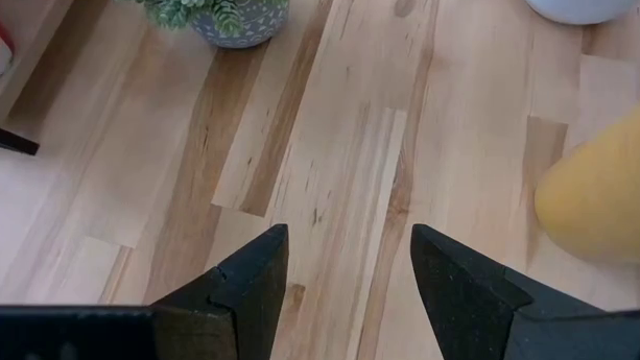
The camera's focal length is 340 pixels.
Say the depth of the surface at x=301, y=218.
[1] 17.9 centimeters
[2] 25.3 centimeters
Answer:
2
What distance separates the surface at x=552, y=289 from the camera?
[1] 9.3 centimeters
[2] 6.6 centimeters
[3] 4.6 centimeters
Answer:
2
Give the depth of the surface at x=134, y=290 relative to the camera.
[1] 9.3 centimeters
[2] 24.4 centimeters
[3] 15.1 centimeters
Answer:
2
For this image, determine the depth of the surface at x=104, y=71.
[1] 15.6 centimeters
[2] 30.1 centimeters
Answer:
2
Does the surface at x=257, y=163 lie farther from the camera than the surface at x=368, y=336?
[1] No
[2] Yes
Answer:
2
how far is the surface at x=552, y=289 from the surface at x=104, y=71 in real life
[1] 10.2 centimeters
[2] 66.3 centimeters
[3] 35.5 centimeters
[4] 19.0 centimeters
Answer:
3
